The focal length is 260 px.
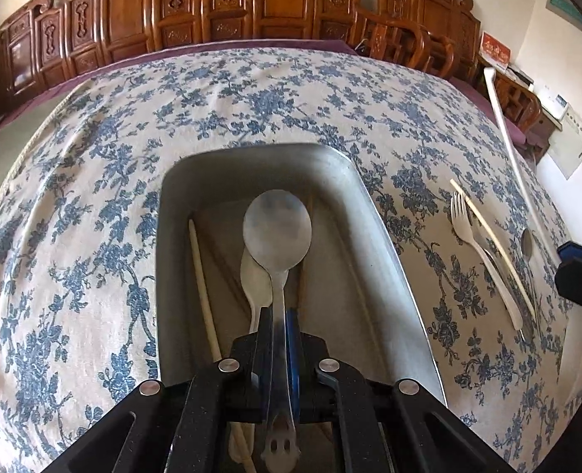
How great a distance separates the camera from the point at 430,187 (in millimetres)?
246

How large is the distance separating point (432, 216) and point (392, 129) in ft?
0.466

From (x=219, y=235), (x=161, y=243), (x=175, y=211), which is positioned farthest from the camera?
(x=219, y=235)

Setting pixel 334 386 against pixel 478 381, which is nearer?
pixel 334 386

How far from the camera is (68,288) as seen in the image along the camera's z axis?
0.469 ft

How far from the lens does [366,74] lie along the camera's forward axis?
420mm

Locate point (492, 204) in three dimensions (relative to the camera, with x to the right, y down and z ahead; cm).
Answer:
(26.1, -4.6, 25.4)

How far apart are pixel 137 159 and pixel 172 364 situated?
216 millimetres

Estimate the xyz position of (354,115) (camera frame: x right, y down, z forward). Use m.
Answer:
(0.085, -0.161, 0.307)

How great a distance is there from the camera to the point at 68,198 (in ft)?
0.624

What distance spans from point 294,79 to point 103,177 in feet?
1.014

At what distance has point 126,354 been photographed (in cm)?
12.8

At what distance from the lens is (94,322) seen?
0.134 m

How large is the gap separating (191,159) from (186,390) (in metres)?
0.133

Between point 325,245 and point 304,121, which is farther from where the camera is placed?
point 304,121

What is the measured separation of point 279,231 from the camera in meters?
0.151

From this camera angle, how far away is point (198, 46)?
2.584 ft

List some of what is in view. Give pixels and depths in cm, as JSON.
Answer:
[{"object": "chopstick", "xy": [204, 293], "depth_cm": 15.5}, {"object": "white spoon", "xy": [255, 281], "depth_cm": 14.3}, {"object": "metal spoon", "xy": [278, 235], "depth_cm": 15.0}, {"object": "grey metal tray", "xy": [379, 235], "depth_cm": 13.9}]
